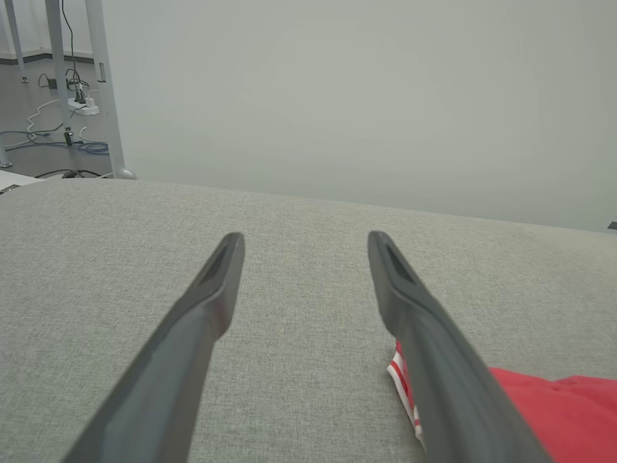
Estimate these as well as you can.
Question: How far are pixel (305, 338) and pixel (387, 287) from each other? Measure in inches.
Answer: ~6.8 in

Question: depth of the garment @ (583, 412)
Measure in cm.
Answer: ~20.2 cm

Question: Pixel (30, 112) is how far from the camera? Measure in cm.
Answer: ~153.7 cm

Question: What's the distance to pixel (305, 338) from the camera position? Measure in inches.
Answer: ~9.6 in

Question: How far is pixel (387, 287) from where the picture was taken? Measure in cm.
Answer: ~8.6 cm

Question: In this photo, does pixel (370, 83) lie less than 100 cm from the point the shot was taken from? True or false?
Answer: true

